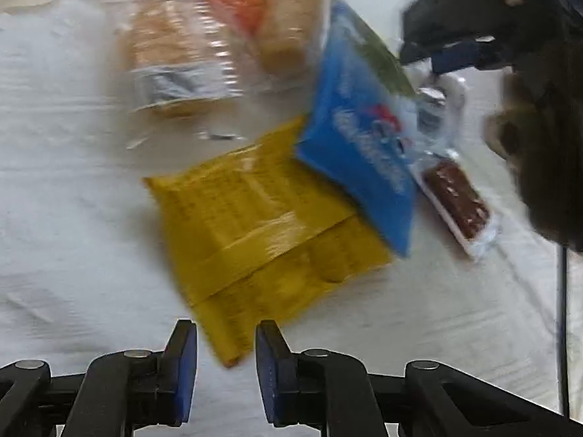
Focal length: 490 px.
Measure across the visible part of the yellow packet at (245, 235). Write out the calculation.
True span ~ 8.0 cm
Edges: (177, 280), (328, 181)
Span in the image = sqrt((328 - 177)**2 + (280 - 181)**2) = 181 px
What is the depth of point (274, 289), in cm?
19.5
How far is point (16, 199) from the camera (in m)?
0.195
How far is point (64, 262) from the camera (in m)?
0.189
